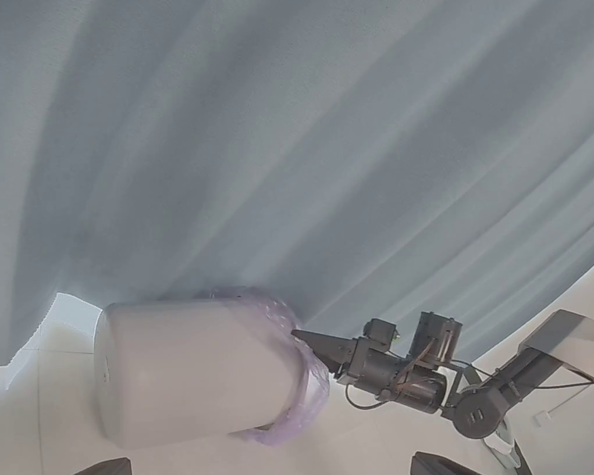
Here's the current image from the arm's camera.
What distance is the spot at (168, 388) from the camera at, in cm?
Answer: 28.5 centimeters.
distance from camera to the spot at (188, 74), in cm?
Answer: 26.9 centimeters.
whats closer to the camera the spot at (500, 451) or the spot at (257, 410)
Answer: The spot at (257, 410).
I need to know if the spot at (406, 74) is closer than 50 centimeters to the camera. Write 1 for yes and 0 for no.
Answer: 1
What's the distance from my viewpoint to the spot at (265, 93), in cm?
Answer: 29.1 centimeters.
how far the spot at (156, 290) from the spot at (188, 74)
In cm, please.
Answer: 28.1 centimeters.
